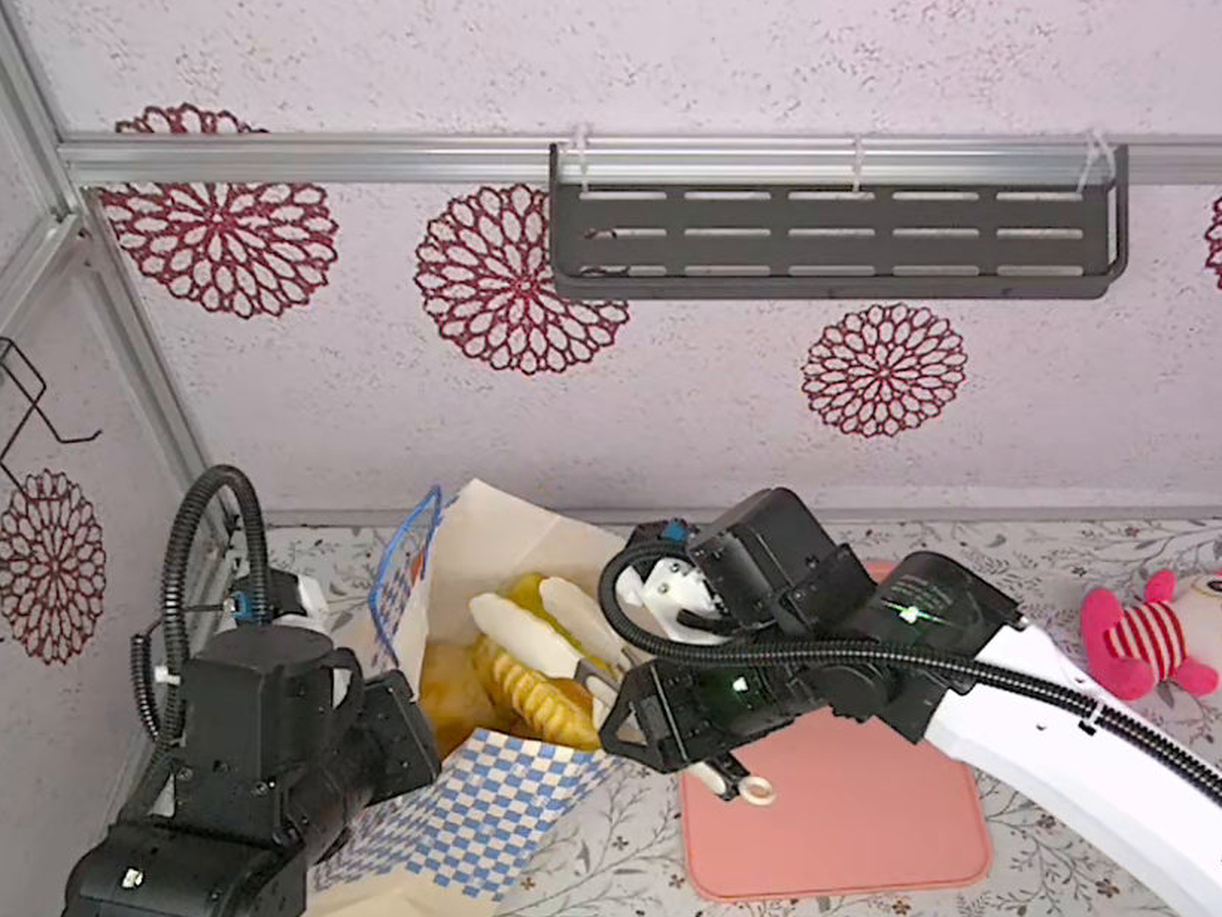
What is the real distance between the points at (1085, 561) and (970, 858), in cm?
40.6
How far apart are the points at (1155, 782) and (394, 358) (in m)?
0.884
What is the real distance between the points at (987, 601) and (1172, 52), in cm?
63.5
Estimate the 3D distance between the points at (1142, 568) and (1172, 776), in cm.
77.1
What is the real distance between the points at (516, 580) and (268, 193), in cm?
42.3
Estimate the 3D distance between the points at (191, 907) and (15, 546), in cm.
61.6
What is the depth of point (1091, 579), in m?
1.194
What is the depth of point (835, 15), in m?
0.876
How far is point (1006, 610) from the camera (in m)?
0.534
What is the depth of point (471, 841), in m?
0.806
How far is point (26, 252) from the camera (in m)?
0.922
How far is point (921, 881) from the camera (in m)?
0.964
